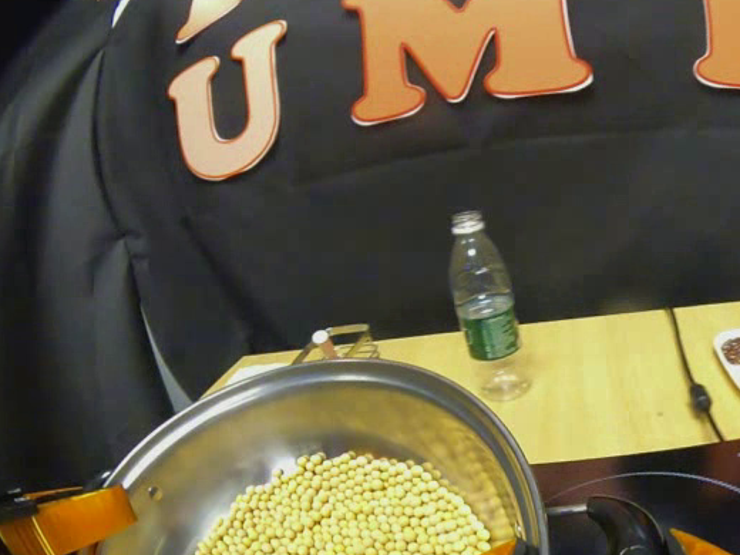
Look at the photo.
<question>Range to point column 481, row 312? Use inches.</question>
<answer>18.4in</answer>
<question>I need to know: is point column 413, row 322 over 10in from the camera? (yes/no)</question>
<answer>yes</answer>
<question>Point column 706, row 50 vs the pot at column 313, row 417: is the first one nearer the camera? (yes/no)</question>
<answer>no</answer>
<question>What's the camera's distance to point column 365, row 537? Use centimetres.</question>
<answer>21.1cm</answer>
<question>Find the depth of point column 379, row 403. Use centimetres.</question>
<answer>24.9cm</answer>
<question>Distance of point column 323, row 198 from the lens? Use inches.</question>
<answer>31.5in</answer>
